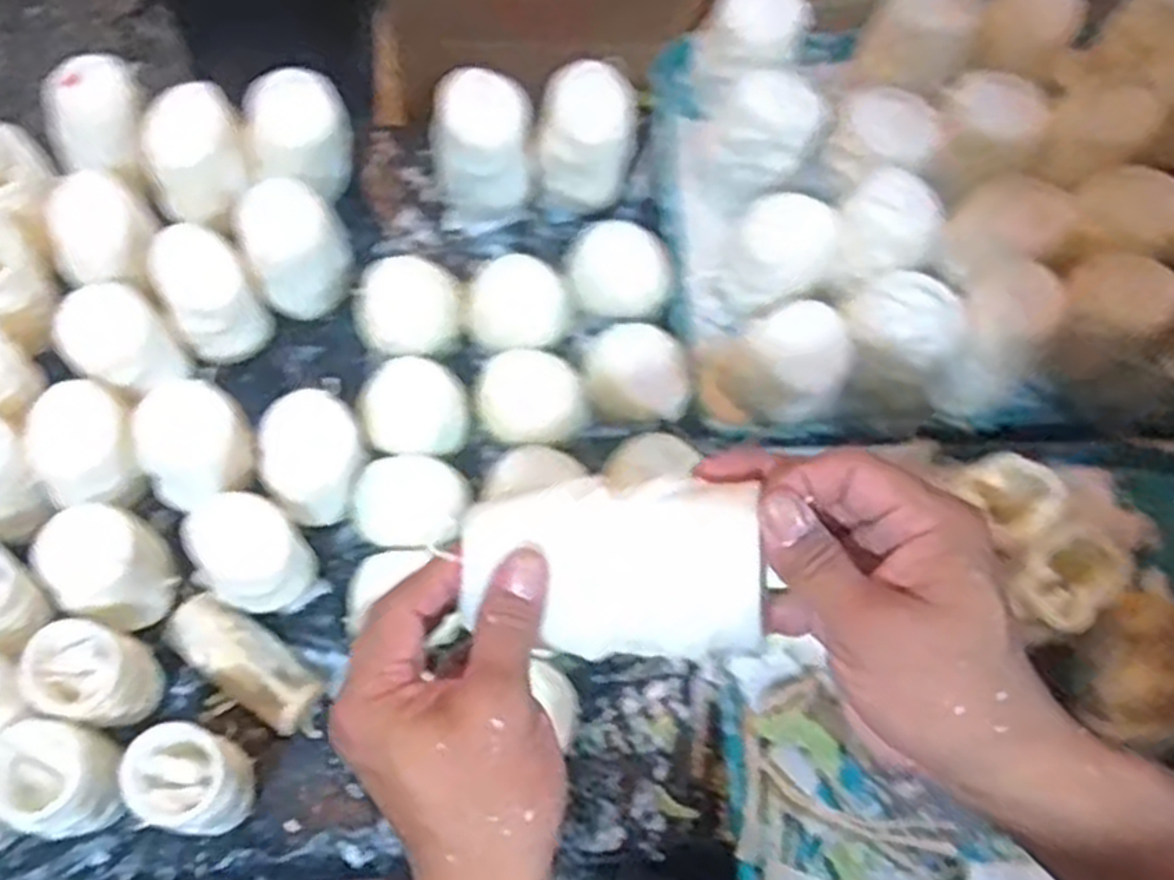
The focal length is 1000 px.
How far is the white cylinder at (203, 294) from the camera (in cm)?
71.5
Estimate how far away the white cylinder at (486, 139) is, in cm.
75.1
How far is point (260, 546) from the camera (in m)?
0.658
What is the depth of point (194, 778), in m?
0.610
